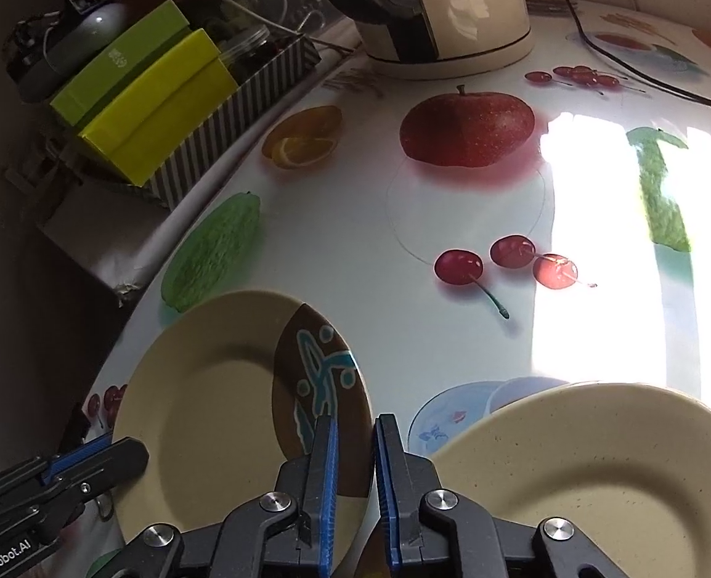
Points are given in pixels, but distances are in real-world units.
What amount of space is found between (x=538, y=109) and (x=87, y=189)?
0.62m

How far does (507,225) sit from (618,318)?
6.5 cm

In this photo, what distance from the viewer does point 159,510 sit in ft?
0.47

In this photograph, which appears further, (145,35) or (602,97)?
(145,35)

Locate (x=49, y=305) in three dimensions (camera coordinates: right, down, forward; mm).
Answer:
(-757, 18, 715)

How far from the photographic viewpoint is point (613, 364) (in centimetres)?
11.5

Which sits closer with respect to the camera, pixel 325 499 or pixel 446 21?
pixel 325 499

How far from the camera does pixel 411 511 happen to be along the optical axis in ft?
0.23

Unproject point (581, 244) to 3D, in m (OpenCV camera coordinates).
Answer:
(0.098, -0.022, 0.143)

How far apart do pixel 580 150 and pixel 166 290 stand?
26.7 cm

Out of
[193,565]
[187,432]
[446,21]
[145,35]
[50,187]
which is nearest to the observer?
[193,565]

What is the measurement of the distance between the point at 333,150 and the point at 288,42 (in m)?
0.21

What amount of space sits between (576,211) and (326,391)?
5.38 inches

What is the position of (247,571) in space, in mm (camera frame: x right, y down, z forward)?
(-20, 50, 52)

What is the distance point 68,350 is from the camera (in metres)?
0.76

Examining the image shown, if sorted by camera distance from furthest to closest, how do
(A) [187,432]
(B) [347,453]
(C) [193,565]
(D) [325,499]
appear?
(A) [187,432] > (B) [347,453] > (D) [325,499] > (C) [193,565]

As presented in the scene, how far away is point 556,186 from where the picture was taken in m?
0.16

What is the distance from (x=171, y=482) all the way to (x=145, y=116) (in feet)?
0.97

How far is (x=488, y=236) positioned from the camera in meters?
0.16

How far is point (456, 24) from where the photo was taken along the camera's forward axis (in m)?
0.21

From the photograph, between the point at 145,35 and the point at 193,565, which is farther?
the point at 145,35

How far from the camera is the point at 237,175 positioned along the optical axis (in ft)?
0.89

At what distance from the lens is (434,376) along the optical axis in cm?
14.0
